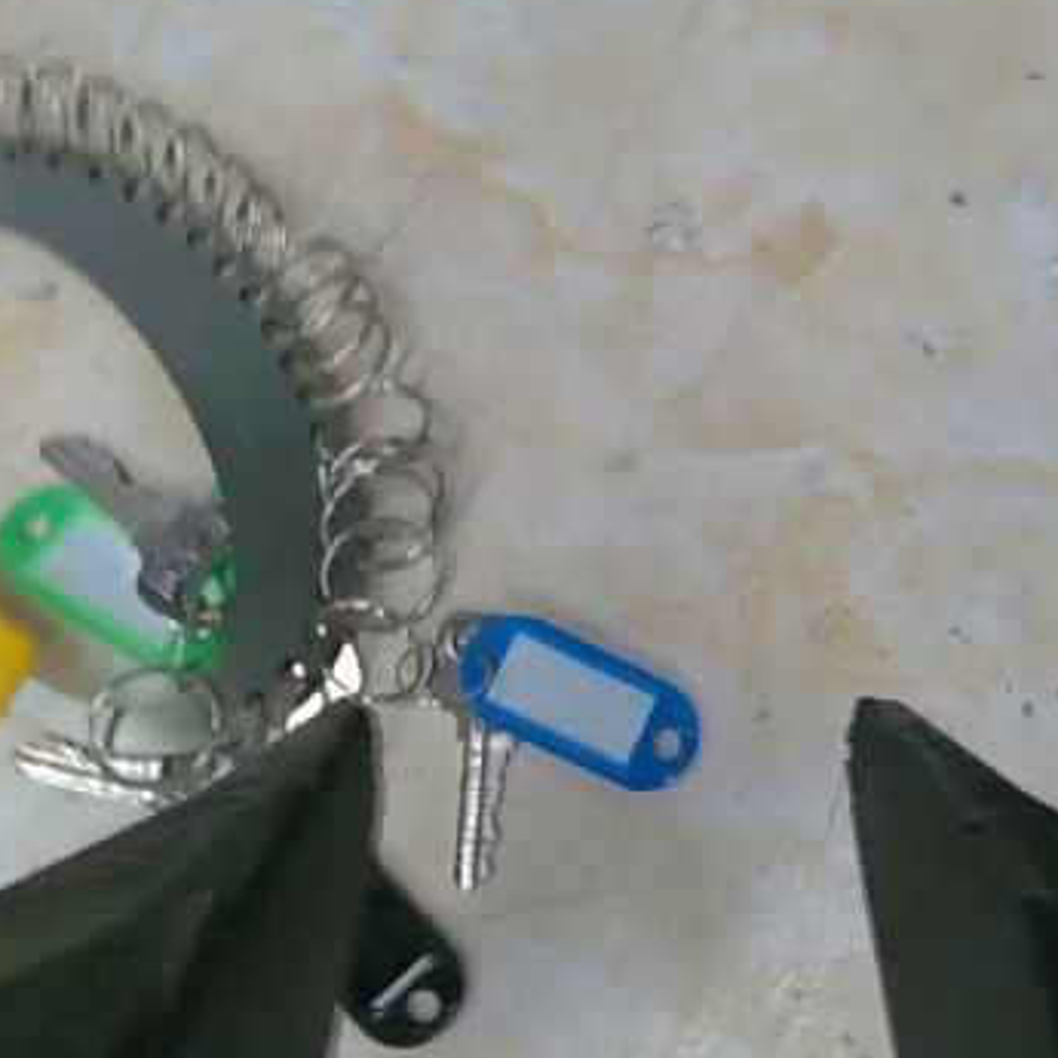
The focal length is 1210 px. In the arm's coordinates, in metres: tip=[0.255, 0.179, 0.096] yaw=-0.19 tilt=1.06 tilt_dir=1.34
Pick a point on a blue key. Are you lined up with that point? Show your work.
Blue key: pixel (568, 697)
Where the gripper would land if it went straight down: (593, 743)
Gap right in the picture ≈ -0.005 m
Gap up in the picture ≈ 0.008 m
Picture right, in the arm's axes = (cos(yaw), sin(yaw)) = (cos(-0.19), sin(-0.19)) = (0.982, -0.189)
Picture up, in the arm's axes = (-sin(yaw), cos(yaw)) = (0.189, 0.982)
Move = gap right × picture right + gap up × picture up = -0.005 × (0.982, -0.189) + 0.008 × (0.189, 0.982) = (-0.003, 0.009) m
Goal = tip + move = (0.255, 0.179) + (-0.003, 0.009) = (0.252, 0.188) m
Distance to move = √((-0.003)² + 0.009²) = 0.009 m
Lined up (within 0.02 m)? 0.009 < 0.02, so yes
